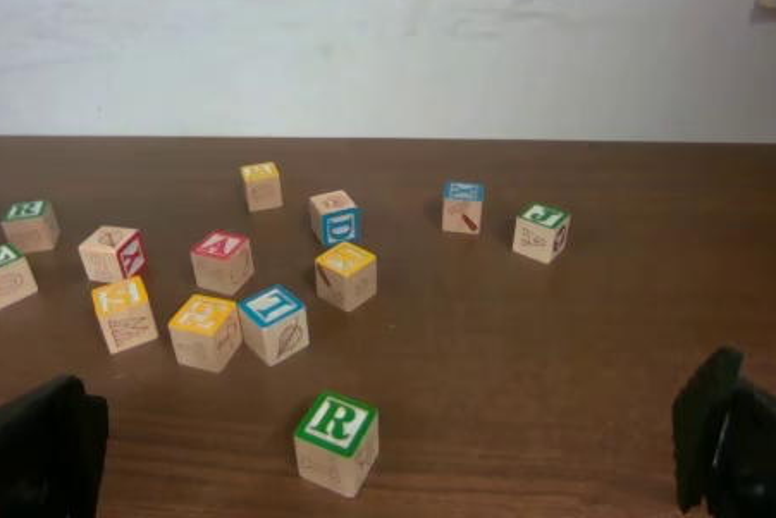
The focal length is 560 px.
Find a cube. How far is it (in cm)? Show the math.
Pixel: (336, 439)
Opposite edges: (318, 484), (355, 399)
Span in the image = sqrt((355 - 318)**2 + (484 - 399)**2) = 93 px
Real span ~ 4.2 cm
Distance from the camera = focal length * real span / span in the image = 560 * 4.2 / 93 = 25.3 cm
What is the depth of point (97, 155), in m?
0.612
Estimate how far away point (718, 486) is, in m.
0.083
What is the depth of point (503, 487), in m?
0.262
